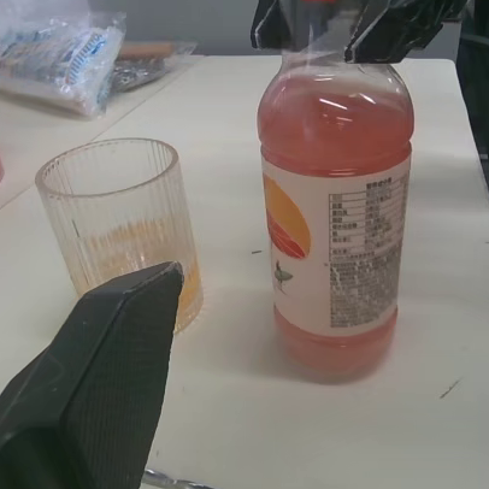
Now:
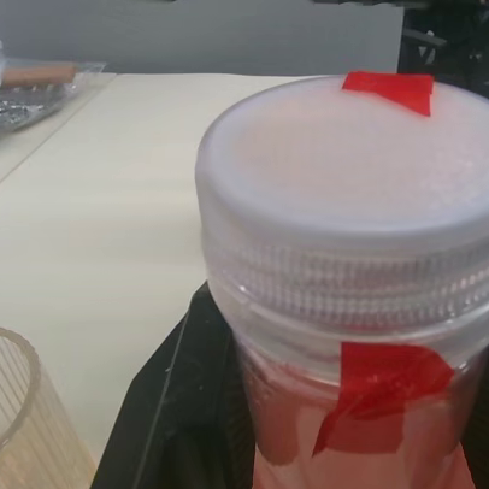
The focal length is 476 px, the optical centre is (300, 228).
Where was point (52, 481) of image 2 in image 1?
[179, 228]
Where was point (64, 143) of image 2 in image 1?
[164, 99]
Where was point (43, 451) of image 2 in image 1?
[177, 201]
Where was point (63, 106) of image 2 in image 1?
[161, 76]
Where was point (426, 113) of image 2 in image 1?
out of view
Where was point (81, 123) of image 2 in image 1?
[177, 86]
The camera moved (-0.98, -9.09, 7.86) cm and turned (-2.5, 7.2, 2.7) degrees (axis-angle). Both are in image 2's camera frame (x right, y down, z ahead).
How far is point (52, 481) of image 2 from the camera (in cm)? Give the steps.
In image 1: (179, 228)
Lens distortion: small
Corrected for the turn = (179, 228) rotated by (2.5, -7.2, -2.7) degrees = (112, 214)
Shift in y = 214 − 481 = -267 px
Pixels from centre = 214 − 228 = -14 px
Depth = (focal length × move down − pixels from centre × move ahead) ÷ shift = (476 × (-9.09) − (-14) × 7.86) ÷ (-267) = (-4326.84 − (-110.04)) ÷ (-267) = -4216.8 ÷ (-267) = 15.8 cm
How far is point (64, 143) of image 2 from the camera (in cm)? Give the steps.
In image 1: (164, 99)
Lens distortion: small
Corrected for the turn = (164, 99) rotated by (2.5, -7.2, -2.7) degrees = (87, 78)
Shift in y = 78 − 143 = -65 px
Pixels from centre = 78 − 228 = -150 px
Depth = (focal length × move down − pixels from centre × move ahead) ÷ shift = (476 × (-9.09) − (-150) × 7.86) ÷ (-65) = (-4326.84 − (-1179)) ÷ (-65) = -3147.84 ÷ (-65) = 48.4 cm
